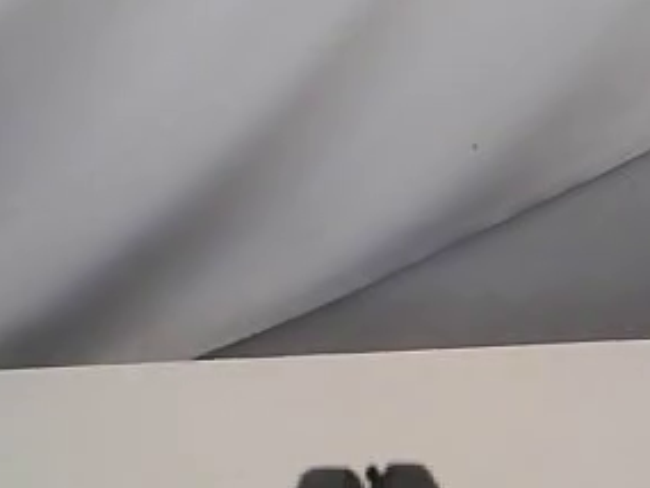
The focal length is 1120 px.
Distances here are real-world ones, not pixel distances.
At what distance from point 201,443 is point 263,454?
3.9 cm

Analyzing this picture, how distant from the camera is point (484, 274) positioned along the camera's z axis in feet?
3.235

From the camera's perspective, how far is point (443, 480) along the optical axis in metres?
0.567

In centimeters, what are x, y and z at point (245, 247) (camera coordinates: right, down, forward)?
(-6.7, 0.3, 94.0)

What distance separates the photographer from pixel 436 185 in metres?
0.949

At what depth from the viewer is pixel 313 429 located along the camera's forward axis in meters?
0.622

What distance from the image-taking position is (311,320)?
3.213 ft

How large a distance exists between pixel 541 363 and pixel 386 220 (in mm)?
287

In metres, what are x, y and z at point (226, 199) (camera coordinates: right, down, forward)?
(-0.080, -0.036, 0.922)

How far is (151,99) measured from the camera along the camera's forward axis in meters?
0.881

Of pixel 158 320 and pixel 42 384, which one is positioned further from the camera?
pixel 158 320

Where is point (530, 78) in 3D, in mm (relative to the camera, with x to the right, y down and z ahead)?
(169, -136, 928)

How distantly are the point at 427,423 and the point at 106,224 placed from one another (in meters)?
0.386

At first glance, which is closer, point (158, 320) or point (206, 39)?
point (206, 39)

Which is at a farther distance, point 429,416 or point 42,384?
point 42,384

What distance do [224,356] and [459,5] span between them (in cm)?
35.5

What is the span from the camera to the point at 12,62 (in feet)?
2.797

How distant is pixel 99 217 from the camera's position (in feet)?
2.974

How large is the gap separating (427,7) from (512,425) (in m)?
0.400

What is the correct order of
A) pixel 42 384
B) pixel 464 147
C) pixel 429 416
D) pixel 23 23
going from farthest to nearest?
pixel 464 147 > pixel 23 23 > pixel 42 384 > pixel 429 416

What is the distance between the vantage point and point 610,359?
27.38 inches

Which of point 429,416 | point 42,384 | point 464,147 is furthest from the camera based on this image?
point 464,147

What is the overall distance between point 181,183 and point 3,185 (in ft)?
0.446
